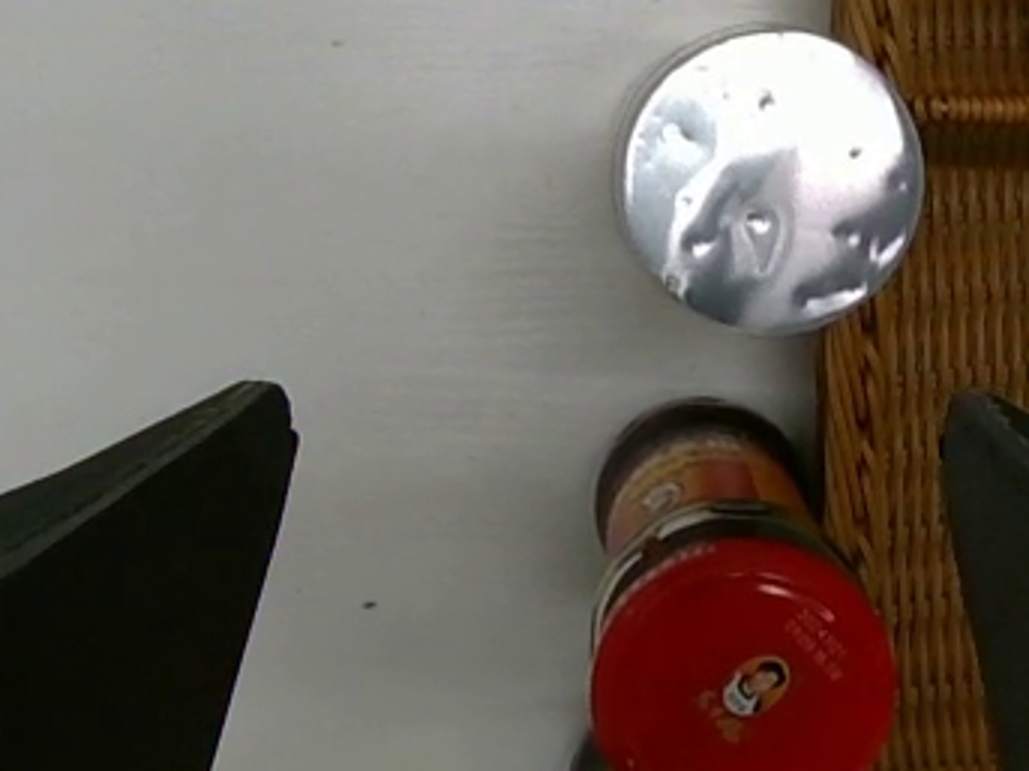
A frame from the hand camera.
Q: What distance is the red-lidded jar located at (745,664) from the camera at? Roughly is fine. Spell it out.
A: Twenty-five centimetres
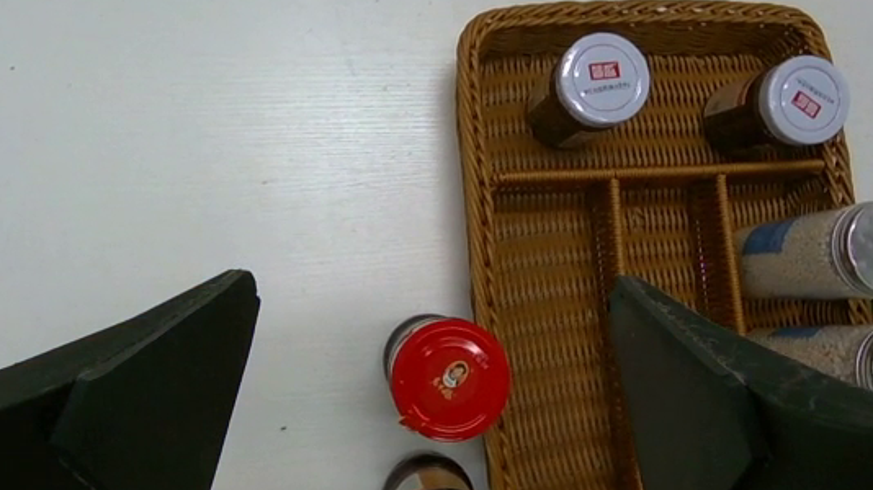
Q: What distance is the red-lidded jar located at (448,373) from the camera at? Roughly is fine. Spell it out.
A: Thirty-five centimetres
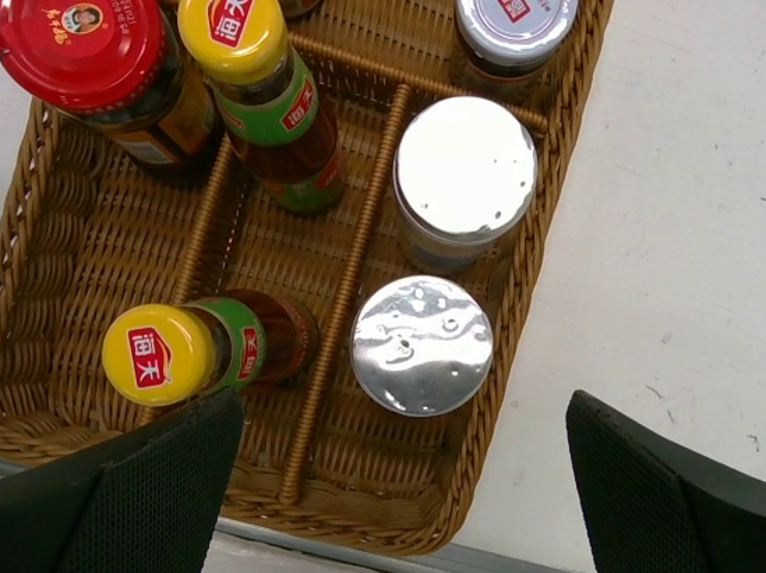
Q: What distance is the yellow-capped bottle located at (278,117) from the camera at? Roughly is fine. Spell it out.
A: Twenty-one centimetres
